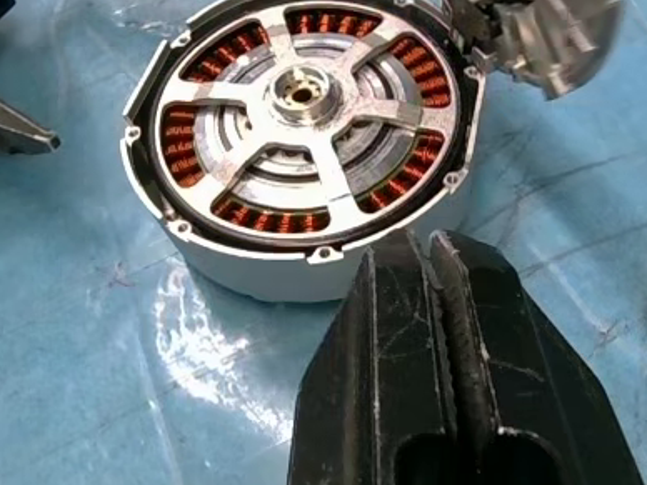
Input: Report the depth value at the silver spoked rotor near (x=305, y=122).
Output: It's 166 millimetres away.
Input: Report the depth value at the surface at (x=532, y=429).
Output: It's 62 millimetres away.
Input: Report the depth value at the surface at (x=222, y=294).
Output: It's 175 millimetres away.
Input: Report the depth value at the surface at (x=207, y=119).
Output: It's 172 millimetres away.
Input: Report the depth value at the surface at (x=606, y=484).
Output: It's 60 millimetres away.
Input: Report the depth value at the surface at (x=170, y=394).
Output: It's 162 millimetres away.
